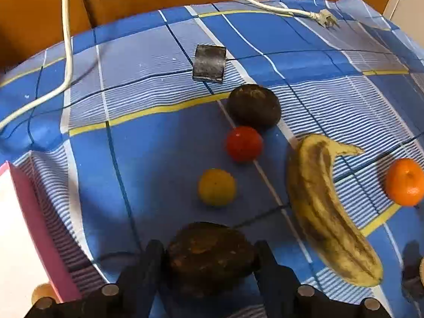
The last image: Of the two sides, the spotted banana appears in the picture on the right.
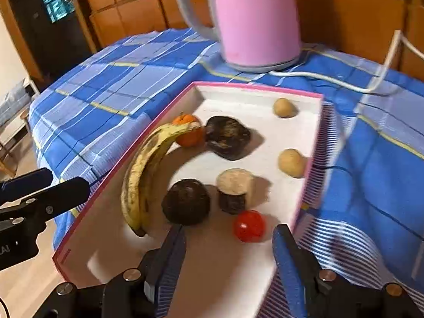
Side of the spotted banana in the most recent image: left.
